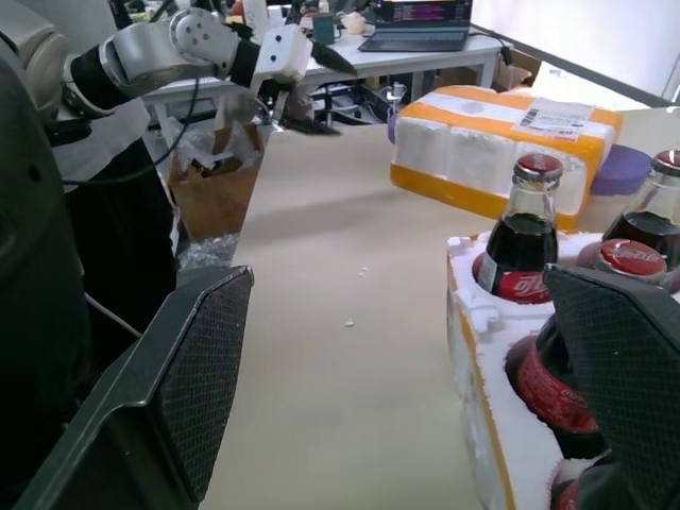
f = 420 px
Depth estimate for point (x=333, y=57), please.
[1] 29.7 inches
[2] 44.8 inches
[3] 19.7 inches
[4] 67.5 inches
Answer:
3
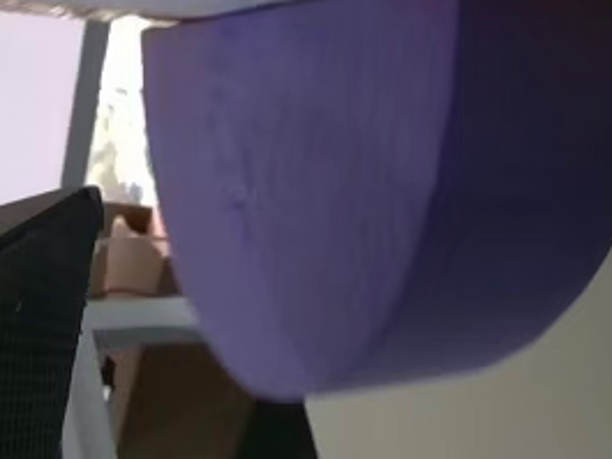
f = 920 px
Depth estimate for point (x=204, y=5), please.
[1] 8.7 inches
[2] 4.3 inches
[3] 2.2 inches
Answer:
2
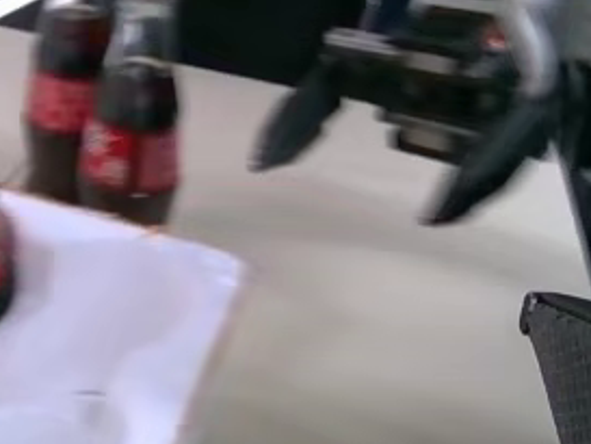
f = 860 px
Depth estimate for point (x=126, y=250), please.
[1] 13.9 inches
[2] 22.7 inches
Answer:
1
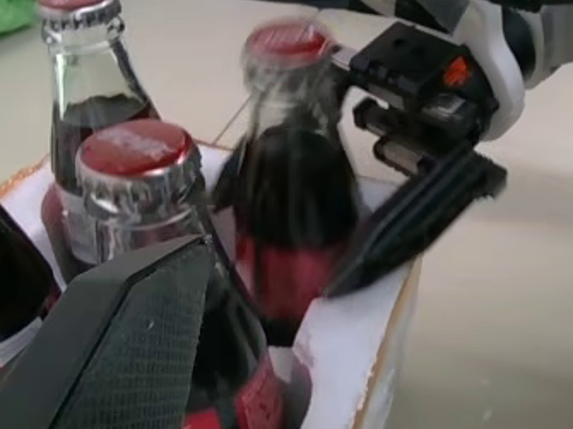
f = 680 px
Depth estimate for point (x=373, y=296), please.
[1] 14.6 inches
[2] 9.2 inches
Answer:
2
